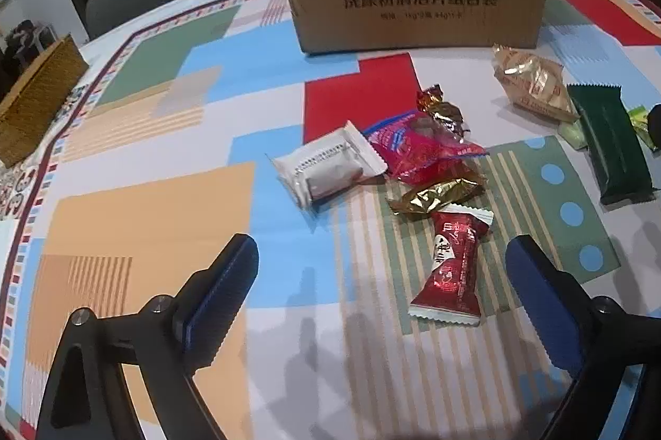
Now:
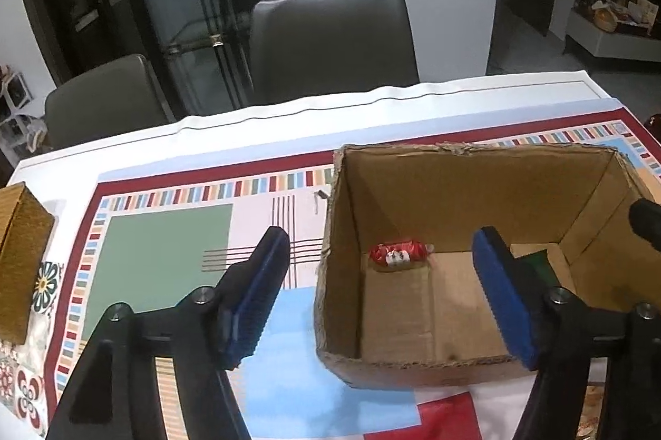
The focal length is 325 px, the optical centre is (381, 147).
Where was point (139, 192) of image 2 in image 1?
[167, 23]
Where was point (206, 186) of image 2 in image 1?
[223, 3]
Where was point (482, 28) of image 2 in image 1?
out of view
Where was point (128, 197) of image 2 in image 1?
[157, 28]
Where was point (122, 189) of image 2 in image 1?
[152, 28]
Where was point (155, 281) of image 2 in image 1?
[170, 51]
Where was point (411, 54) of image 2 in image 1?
out of view
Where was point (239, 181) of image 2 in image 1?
out of view
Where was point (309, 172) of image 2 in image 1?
out of view
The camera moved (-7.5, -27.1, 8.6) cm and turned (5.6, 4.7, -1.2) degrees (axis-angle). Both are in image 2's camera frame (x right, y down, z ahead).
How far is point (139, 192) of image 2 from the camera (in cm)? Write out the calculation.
Same point in image 1: (167, 23)
Lens distortion: too large to triangulate
Depth by eye ≈ 39.2 cm
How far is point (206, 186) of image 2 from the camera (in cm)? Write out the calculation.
Same point in image 1: (223, 3)
Lens distortion: too large to triangulate
Depth by eye ≈ 40.3 cm
